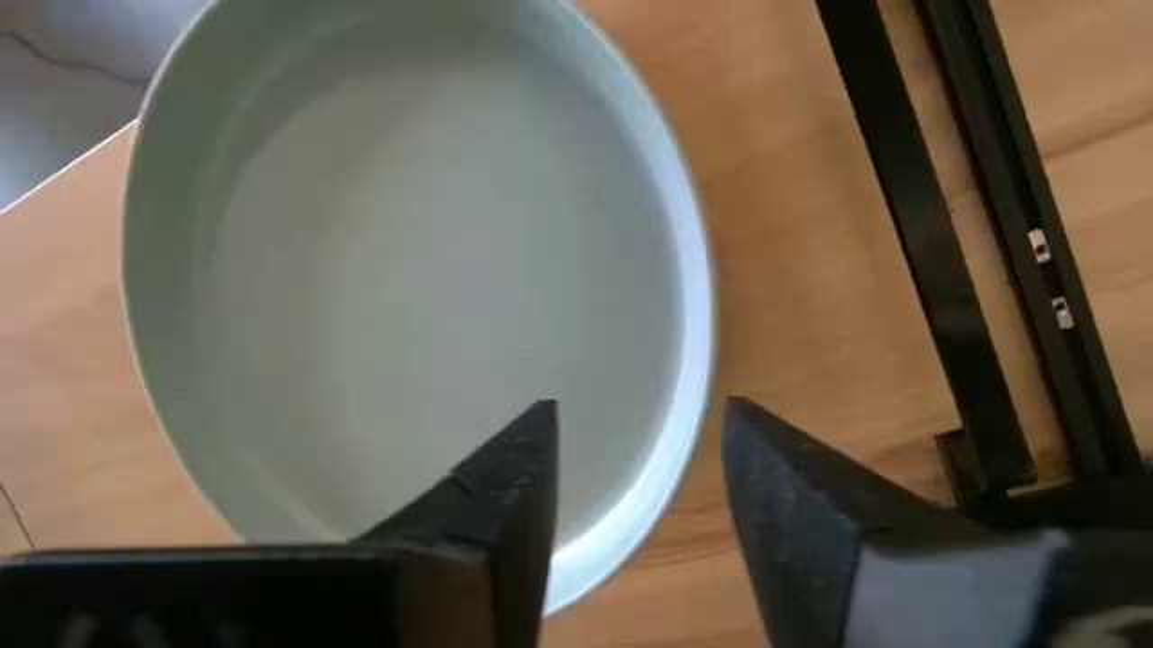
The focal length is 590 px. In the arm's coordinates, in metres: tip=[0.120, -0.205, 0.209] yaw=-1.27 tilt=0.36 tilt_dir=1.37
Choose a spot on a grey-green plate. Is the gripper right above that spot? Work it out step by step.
Grey-green plate: pixel (418, 254)
Going straight down, the gripper lands at: (691, 352)
Gap right in the image ≈ -0.092 m
Gap up in the image ≈ 0.024 m
Image right, in the arm's axes = (cos(yaw), sin(yaw)) = (cos(-1.27), sin(-1.27)) = (0.296, -0.955)
Image up, in the arm's axes = (-sin(yaw), cos(yaw)) = (0.955, 0.296)
Move = gap right × image right + gap up × image up = -0.092 × (0.296, -0.955) + 0.024 × (0.955, 0.296) = (-0.004, 0.095) m
Target = tip + move = (0.120, -0.205) + (-0.004, 0.095) = (0.116, -0.110) m
Length of the move = √((-0.004)² + 0.095²) = 0.095 m
Lined up (within 0.02 m)? 0.095 ≥ 0.02, so no
